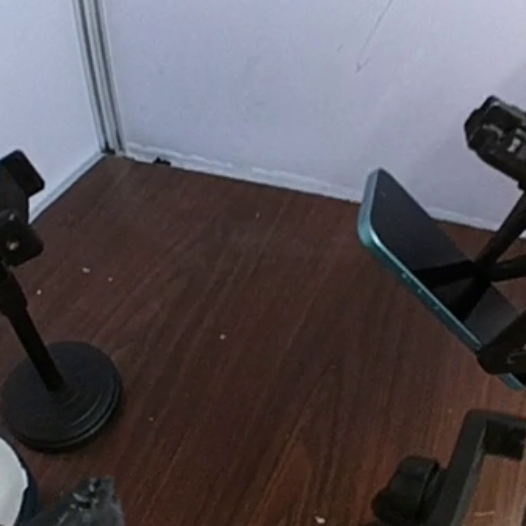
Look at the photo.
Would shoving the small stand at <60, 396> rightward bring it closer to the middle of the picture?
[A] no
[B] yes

B

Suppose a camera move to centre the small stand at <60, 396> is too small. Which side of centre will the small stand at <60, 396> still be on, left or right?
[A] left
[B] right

A

